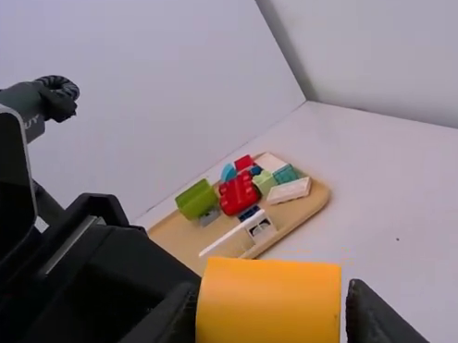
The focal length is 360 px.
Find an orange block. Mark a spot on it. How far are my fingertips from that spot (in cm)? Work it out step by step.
Where the fingertips would meet: pixel (271, 300), depth ≈ 9.5 cm
Orange block: pixel (269, 321), depth ≈ 7.8 cm
Ahead = object depth − fingertip depth = 7.8 − 9.5 = -1.7 cm
Right of the fingertips ≈ 0.0 cm
Down from the fingertips ≈ -0.2 cm
Total distance = √(ahead² + right² + down²) = √((-1.7)² + 0.0² + (-0.2)²) = 1.7 cm
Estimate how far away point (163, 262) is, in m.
0.115
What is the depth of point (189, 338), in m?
0.084
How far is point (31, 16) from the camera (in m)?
0.606
